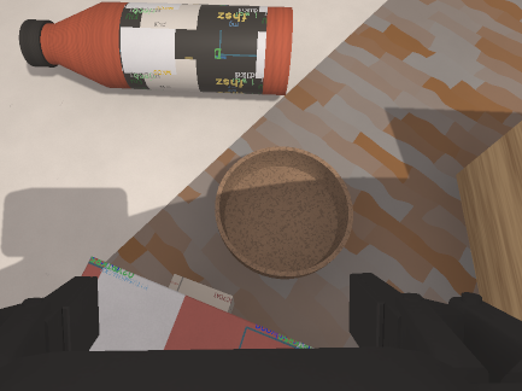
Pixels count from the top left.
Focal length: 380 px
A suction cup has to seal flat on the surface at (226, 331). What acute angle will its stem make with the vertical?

16°.

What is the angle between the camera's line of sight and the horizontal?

68°.

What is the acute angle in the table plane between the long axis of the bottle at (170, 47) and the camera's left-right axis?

2°.

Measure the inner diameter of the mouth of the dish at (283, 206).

7.0 centimetres.

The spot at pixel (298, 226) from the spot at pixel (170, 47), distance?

12.9 centimetres.

